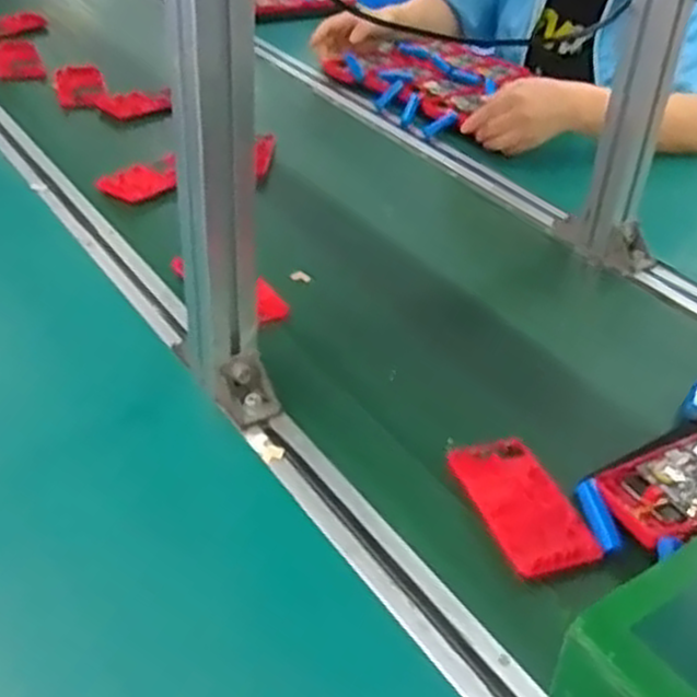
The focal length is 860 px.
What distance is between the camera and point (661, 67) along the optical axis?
30.38 inches

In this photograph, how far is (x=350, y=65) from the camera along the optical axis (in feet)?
3.96

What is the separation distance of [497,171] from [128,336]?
564mm

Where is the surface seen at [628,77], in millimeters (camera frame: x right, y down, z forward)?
(260, -253, 784)

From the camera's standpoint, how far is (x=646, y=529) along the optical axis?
0.56 metres

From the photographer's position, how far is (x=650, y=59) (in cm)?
76.8

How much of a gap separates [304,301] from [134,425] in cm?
21.2

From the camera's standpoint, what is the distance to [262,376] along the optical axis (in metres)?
0.65

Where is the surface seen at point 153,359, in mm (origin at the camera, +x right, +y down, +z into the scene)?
(-153, 9, 687)

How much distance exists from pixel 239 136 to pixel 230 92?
3.0 cm

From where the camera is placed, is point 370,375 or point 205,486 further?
point 370,375

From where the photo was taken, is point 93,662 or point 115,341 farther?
point 115,341

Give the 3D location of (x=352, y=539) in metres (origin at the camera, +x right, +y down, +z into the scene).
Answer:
(0.003, 0.123, 0.559)

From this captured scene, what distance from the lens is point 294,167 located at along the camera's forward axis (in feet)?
3.29

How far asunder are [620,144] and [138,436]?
1.716 ft

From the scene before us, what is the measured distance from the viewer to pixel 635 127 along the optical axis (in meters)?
0.81

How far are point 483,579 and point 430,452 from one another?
11.4 centimetres

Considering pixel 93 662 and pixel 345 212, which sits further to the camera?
pixel 345 212

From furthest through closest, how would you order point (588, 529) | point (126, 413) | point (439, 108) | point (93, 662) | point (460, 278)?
point (439, 108)
point (460, 278)
point (126, 413)
point (588, 529)
point (93, 662)

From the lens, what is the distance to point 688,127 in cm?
110.5

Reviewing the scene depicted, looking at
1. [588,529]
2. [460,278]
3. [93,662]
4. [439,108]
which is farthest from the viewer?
[439,108]

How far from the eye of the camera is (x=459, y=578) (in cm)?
58.0

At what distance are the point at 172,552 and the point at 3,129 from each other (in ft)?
2.14
